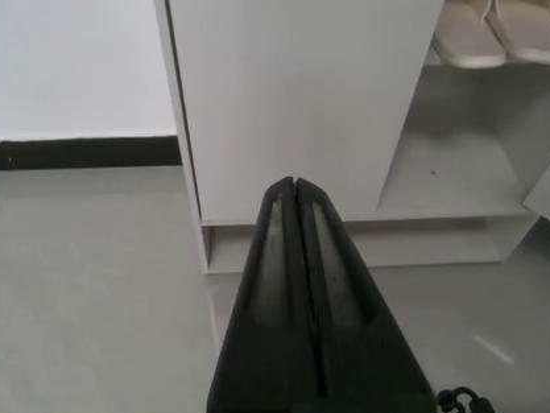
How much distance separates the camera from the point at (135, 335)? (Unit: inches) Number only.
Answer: 27.0
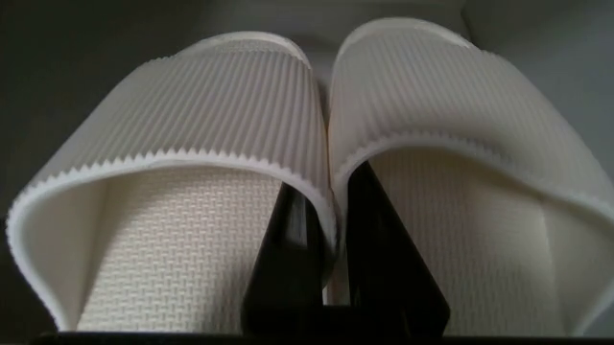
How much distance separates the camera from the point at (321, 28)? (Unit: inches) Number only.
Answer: 9.5
